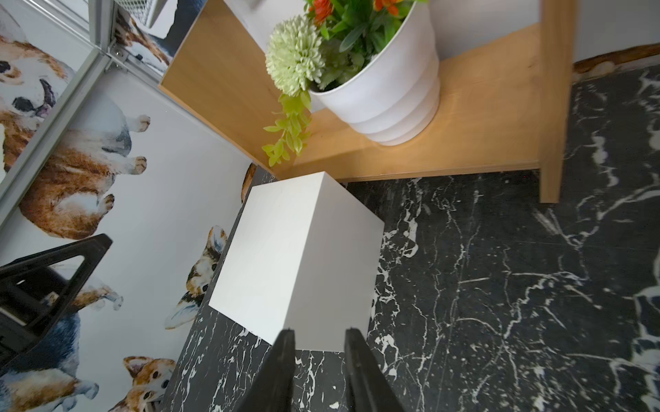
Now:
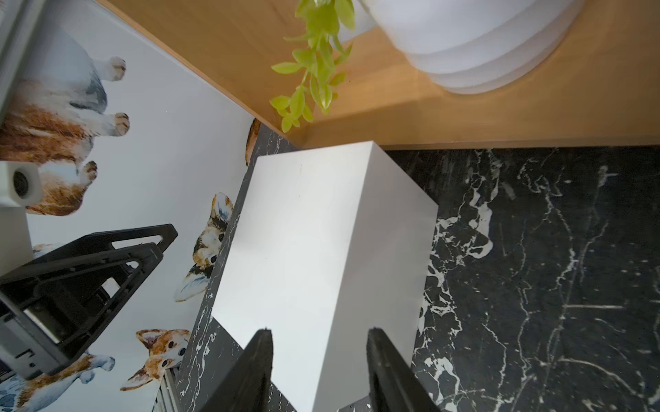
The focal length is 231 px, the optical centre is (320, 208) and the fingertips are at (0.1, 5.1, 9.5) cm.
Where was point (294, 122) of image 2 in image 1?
[277, 160]
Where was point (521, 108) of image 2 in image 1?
[418, 153]
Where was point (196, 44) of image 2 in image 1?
[215, 113]
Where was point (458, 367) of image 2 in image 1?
[397, 340]
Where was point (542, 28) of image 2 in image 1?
[417, 105]
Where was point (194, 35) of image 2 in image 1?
[214, 107]
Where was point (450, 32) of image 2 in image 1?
[368, 109]
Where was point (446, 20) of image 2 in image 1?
[364, 103]
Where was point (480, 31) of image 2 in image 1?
[384, 108]
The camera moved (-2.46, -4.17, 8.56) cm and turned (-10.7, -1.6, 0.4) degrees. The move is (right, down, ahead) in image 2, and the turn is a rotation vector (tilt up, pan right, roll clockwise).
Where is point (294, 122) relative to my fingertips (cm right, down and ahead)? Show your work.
In image 1: (277, 160)
Lens distortion: small
Without the rotation = (277, 160) rotated by (10.7, 1.6, -0.4) degrees = (281, 113)
Parallax in x = 281 − 294 = -13 px
Pixels from centre = 281 − 320 = -39 px
Depth = (focal length × move right − pixels from centre × move ahead) / parallax = (231 × (-2.46) − (-39) × 8.56) / (-13) = (-568.26 − (-333.84)) / (-13) = -234.42 / (-13) = 18.0 cm
Right of the camera ≈ -2.0 cm
Down from the camera ≈ -6.2 cm
Offset = (right, down, depth) − fingertips = (-2.0, -6.2, 18.0) − (0.1, 5.1, 9.5) = (-2.1, -11.3, 8.5) cm
Is that point where the fingertips would close? no
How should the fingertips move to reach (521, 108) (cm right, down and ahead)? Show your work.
In image 1: (418, 153)
Lens distortion: small
Without the rotation = (418, 153) rotated by (10.7, 1.6, -0.4) degrees = (432, 103)
Parallax in x = 432 − 521 = -89 px
Pixels from centre = 432 − 320 = 112 px
Depth = (focal length × move right − pixels from centre × move ahead) / parallax = (231 × (-2.46) − 112 × 8.56) / (-89) = (-568.26 − 958.72) / (-89) = -1526.98 / (-89) = 17.2 cm
Right of the camera ≈ 15.1 cm
Down from the camera ≈ -7.0 cm
Offset = (right, down, depth) − fingertips = (15.1, -7.0, 17.2) − (0.1, 5.1, 9.5) = (15.0, -12.1, 7.7) cm
Is that point where the fingertips would close? no
